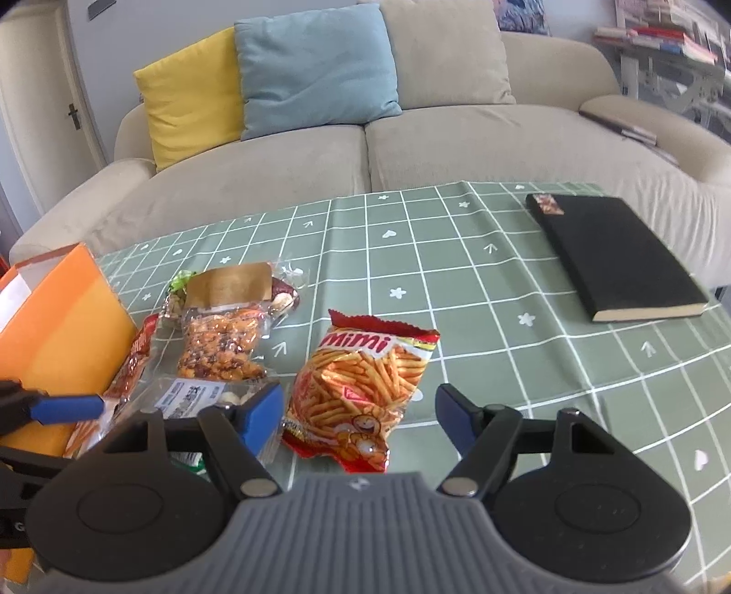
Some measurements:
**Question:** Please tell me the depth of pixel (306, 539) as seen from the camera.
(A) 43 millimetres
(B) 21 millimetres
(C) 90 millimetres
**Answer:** A

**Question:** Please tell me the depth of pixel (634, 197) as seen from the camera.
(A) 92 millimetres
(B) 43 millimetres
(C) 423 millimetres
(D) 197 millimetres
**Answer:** C

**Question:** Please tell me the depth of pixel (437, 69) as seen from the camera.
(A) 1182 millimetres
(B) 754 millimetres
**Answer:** B

